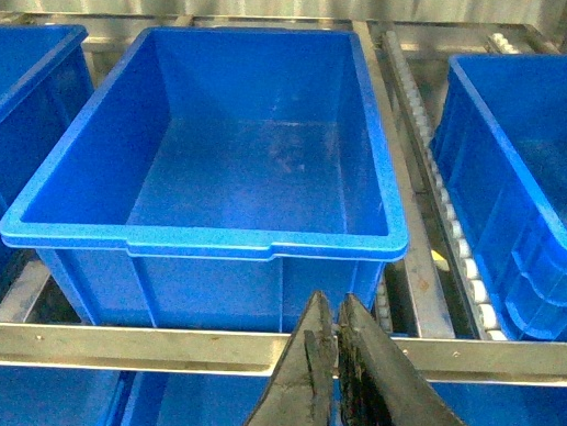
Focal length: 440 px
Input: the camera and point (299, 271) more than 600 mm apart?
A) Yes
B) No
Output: B
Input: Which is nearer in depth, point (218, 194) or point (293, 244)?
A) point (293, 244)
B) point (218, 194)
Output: A
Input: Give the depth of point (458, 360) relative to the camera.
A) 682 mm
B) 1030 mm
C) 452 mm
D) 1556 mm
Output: C
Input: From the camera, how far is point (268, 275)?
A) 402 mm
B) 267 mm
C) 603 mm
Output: A
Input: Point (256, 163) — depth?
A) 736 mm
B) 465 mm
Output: A
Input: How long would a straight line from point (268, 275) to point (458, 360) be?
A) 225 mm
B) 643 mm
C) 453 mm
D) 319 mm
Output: A
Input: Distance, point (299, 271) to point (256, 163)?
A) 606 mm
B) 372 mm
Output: B
